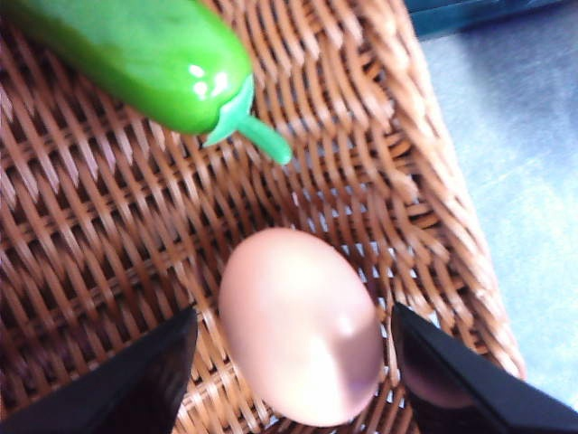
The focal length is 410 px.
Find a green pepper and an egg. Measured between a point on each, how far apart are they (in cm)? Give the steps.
Green pepper: pixel (165, 56), depth ≈ 9.4 cm
Egg: pixel (298, 311), depth ≈ 10.8 cm
Offset across the image ≈ 6.9 cm
Depth offset = 10.8 - 9.4 = 1.4 cm
Total distance = √(offset across the image² + depth offset²) = √(6.9² + 1.4²) = 7.0 cm
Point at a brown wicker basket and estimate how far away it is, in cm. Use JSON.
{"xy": [125, 217], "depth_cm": 12.2}
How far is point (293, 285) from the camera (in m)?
0.110
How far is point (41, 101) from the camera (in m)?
0.113
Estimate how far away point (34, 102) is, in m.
0.112
